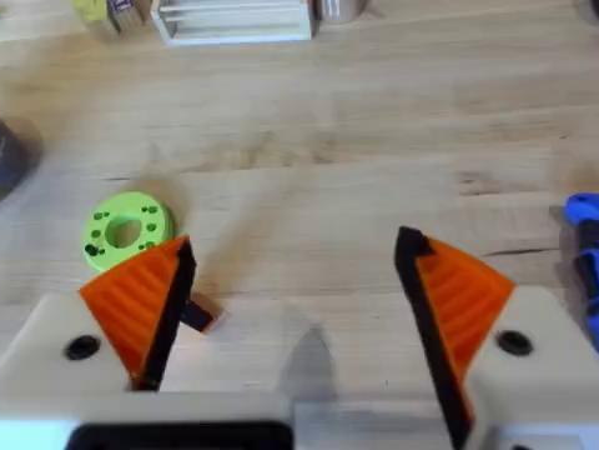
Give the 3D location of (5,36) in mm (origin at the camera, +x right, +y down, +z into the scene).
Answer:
(-407, -261, 614)

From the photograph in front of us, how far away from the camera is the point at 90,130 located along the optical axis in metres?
0.528

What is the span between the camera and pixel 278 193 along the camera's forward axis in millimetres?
465

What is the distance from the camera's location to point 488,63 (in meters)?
0.501

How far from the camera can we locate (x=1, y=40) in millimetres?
613

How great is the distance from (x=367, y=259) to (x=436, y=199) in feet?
0.296

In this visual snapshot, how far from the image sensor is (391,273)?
41.8 cm

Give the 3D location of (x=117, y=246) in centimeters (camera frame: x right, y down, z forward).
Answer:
(-18.3, 2.2, 45.5)

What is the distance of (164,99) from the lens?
0.534 metres

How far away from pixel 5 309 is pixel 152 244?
0.539ft

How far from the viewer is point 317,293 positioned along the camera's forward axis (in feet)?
1.373

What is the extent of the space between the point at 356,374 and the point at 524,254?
18.4 centimetres

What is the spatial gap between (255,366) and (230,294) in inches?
2.77

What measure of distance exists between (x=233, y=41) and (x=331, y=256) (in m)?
0.303

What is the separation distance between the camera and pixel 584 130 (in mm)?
455

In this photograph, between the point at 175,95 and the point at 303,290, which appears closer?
the point at 303,290

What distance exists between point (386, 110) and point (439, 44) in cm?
10.9

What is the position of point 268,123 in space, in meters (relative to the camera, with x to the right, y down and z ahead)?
(-0.034, -0.113, 0.502)

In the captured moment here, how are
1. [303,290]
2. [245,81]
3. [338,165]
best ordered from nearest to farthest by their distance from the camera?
[303,290] → [338,165] → [245,81]

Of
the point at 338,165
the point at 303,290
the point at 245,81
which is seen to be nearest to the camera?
the point at 303,290

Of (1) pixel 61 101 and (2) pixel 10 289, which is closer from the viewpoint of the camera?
(2) pixel 10 289

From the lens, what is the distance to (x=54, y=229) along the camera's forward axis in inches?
18.83

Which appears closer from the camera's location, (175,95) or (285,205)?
(285,205)
